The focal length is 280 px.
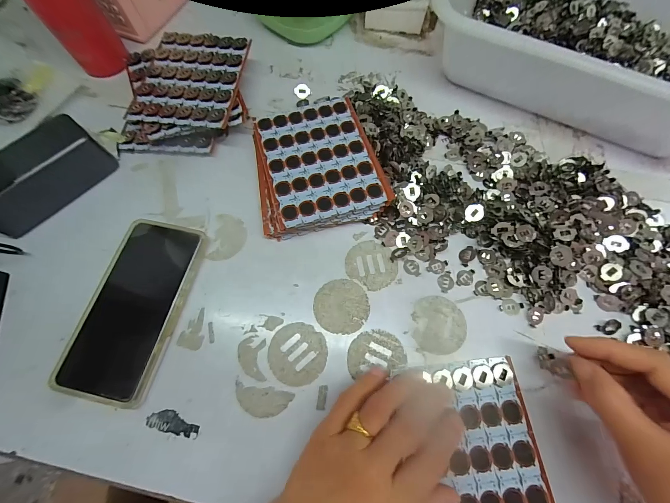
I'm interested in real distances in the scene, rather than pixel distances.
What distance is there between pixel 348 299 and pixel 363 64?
343 mm

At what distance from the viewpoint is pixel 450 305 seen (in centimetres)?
28.1

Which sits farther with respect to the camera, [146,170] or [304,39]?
[304,39]

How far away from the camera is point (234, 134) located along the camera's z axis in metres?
0.366

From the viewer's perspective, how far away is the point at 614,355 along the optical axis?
0.197 m

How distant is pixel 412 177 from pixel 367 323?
16.9 centimetres

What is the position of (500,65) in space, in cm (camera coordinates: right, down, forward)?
(21.2, -23.7, 36.4)

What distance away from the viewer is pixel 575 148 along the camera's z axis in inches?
14.08

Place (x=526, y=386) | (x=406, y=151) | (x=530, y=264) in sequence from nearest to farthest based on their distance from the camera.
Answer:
(x=526, y=386), (x=530, y=264), (x=406, y=151)

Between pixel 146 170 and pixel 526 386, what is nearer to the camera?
pixel 526 386

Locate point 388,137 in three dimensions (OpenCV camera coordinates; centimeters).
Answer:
(6.3, -13.5, 33.9)

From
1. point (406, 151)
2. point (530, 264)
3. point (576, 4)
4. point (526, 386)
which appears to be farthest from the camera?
point (576, 4)

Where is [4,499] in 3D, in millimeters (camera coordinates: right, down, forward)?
(-956, 717, 824)

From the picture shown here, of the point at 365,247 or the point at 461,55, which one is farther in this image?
the point at 461,55

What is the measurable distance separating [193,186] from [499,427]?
388 mm

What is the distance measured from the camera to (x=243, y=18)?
1.445 ft

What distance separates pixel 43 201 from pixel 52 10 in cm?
23.5

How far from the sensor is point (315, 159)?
0.315 m

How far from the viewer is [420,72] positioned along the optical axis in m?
0.397

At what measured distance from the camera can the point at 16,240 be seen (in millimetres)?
301

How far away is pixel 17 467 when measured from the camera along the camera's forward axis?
0.867 meters

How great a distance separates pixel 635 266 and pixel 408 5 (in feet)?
1.430

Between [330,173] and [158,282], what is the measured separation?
0.781 feet
